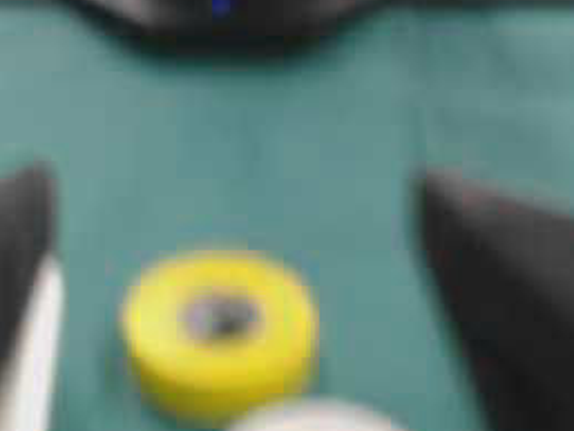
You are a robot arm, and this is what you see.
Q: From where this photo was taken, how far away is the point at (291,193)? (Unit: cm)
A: The camera is 66.8 centimetres from the point at (291,193).
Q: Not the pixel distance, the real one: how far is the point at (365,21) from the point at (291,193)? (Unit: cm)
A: 17.2 centimetres or so.
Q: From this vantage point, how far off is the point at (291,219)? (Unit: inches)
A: Roughly 25.7 inches from the viewpoint.
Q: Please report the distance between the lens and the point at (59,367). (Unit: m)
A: The point at (59,367) sits about 0.568 metres away.
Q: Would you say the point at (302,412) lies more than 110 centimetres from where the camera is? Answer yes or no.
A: No
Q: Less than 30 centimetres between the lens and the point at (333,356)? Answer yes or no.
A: No
